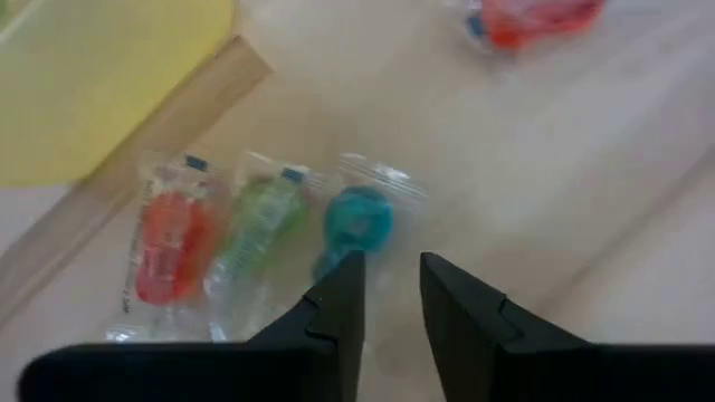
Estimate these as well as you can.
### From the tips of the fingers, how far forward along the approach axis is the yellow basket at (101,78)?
Roughly 2.7 cm.

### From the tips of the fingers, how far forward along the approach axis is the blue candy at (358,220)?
Roughly 3.2 cm.

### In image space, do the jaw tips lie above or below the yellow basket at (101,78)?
The jaw tips appear below the yellow basket at (101,78) in the 2D image.

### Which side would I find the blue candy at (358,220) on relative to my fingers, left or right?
For the blue candy at (358,220), it's left.

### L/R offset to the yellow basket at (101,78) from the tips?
About 9.5 cm to the left.

